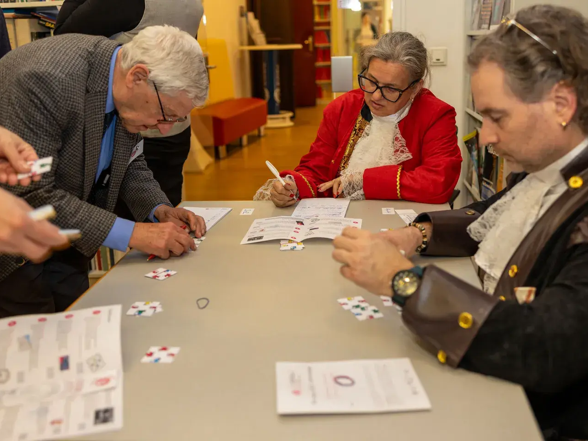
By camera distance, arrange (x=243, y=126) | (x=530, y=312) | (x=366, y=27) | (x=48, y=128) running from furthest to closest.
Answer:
(x=243, y=126) → (x=366, y=27) → (x=48, y=128) → (x=530, y=312)

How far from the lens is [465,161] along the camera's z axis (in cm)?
387

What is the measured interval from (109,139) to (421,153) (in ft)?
4.39

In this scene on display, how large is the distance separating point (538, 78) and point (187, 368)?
0.94 meters

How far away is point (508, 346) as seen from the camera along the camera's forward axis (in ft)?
3.41

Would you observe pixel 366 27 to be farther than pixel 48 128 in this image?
Yes

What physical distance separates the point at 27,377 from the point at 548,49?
4.04ft

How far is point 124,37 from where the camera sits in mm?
2700

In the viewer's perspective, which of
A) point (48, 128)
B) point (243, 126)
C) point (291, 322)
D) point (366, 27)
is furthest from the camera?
point (243, 126)

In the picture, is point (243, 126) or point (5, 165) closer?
point (5, 165)

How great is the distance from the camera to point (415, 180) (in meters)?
2.32

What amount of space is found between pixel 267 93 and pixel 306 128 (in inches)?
39.9

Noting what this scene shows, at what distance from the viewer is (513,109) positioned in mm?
1195

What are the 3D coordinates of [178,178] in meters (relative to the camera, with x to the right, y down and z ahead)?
(-0.65, -0.23, 3.14)

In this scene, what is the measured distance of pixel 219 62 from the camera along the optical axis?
7.64m

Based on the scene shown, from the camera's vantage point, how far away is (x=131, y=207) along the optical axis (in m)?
2.18

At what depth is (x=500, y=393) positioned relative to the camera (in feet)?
3.42

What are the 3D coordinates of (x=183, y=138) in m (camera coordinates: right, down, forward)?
(-0.60, -0.45, 3.04)

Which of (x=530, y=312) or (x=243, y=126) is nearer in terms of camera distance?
(x=530, y=312)

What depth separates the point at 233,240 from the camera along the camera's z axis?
193cm

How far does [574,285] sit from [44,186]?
1411 millimetres

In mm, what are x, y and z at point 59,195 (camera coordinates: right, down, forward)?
(-694, -73, 1676)

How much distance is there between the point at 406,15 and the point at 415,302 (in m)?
2.88
